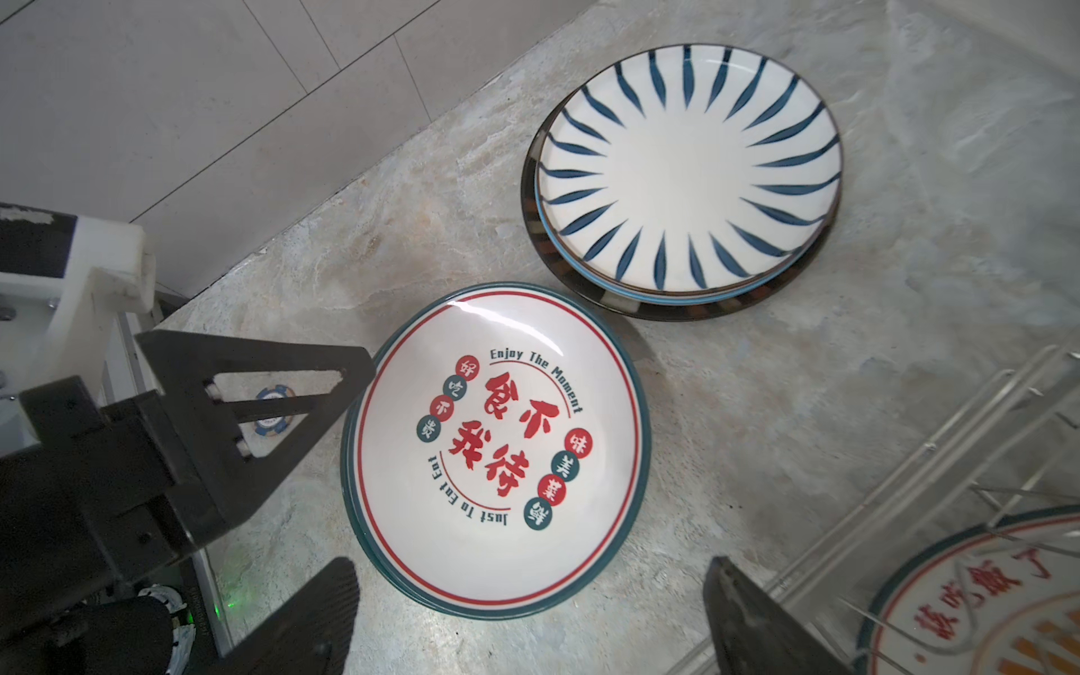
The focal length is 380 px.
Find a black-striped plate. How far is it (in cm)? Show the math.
Location: (684, 170)
Endpoints: (681, 44), (681, 320)
Apparent size = 320 - 44 = 276 px
Actual size ≈ 21.2 cm
Distance = focal length × actual size / apparent size = 380 × 21.2 / 276 = 29.2 cm
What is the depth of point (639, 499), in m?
0.231
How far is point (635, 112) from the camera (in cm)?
30.2
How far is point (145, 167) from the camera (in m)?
0.329
